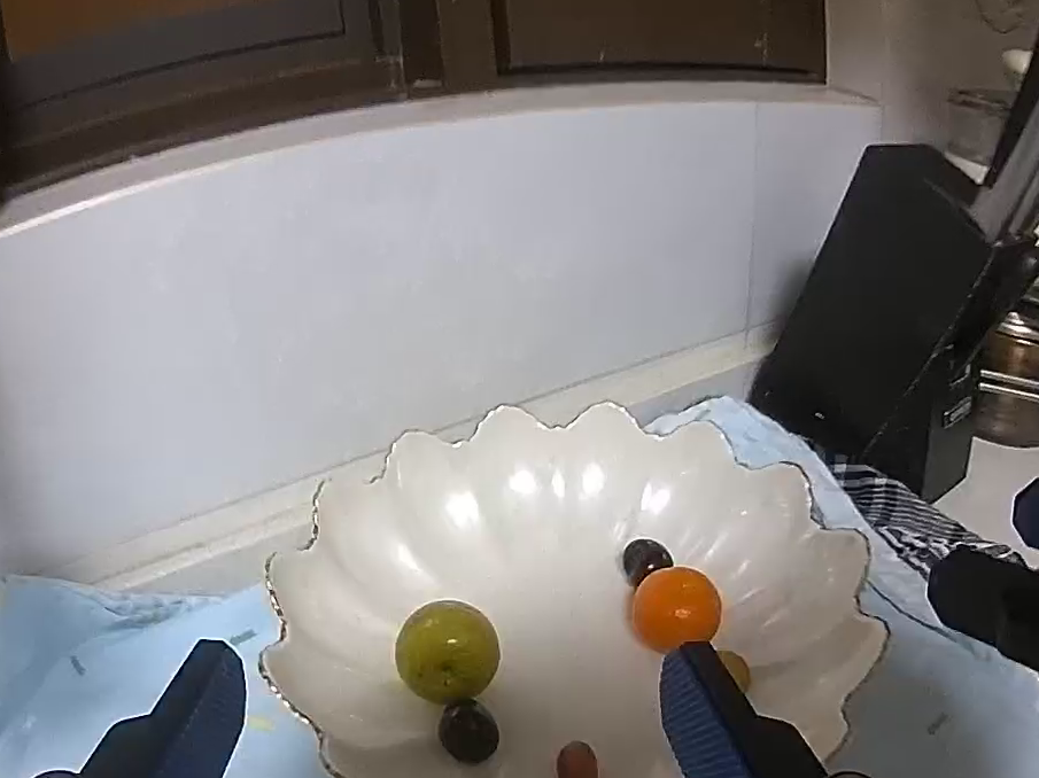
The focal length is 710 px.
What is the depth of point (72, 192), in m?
0.29
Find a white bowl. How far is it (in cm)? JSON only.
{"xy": [520, 518], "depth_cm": 41.5}
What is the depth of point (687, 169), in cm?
42.5
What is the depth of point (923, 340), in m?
0.36
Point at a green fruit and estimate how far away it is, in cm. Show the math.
Pixel: (444, 642)
Opposite edges: (396, 664), (497, 639)
Apparent span = sqrt((497 - 396)^2 + (664 - 639)^2) = 104 px
Physical span ≈ 4.7 cm
Depth = focal length * physical span / apparent span = 710 * 4.7 / 104 = 32.1 cm
